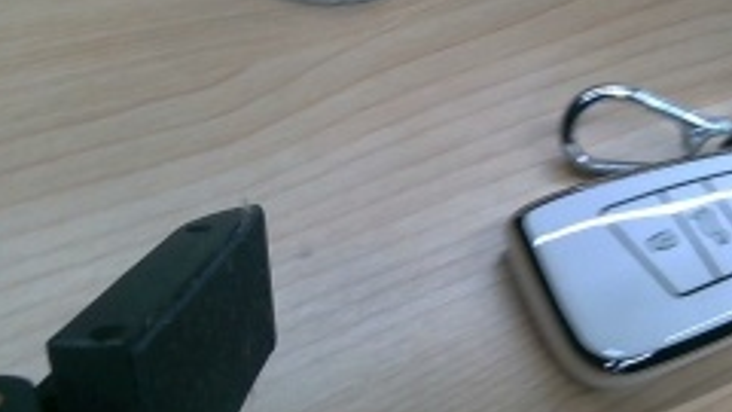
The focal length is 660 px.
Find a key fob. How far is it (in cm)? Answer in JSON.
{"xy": [648, 251], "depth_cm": 12.9}
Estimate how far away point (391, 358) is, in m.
0.13
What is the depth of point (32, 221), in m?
0.14
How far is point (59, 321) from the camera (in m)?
0.13
